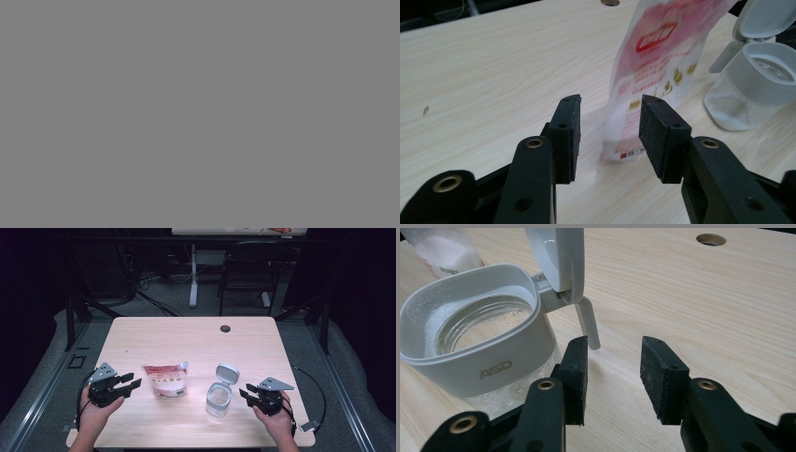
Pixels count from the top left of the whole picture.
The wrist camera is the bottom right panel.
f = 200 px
Prompt: depth check: the spot at (601, 349) vs the spot at (488, 424), which is farther
Response: spot at (601, 349)

Prompt: Say the depth of the spot at (678, 324). I need it in cm.
Response: 23.4

Prompt: what is distance of the spot at (494, 237) to the camera
I need it in cm.
Response: 41.5

Prompt: What is the true 3D distance from the spot at (601, 349) to the spot at (449, 357)? I need it in cm.
Response: 14.4

Prompt: I want to know how far the spot at (752, 441) is from the camera. I need it in cm.
Response: 4.8

Prompt: distance camera the spot at (707, 351)
I need it in cm.
Response: 20.8

Prompt: How long would a straight line from the spot at (707, 351) to the spot at (752, 441) be? I need it in cm.
Response: 17.8

Prompt: how far the spot at (488, 424) from the spot at (678, 324)
I need it in cm.
Response: 22.0

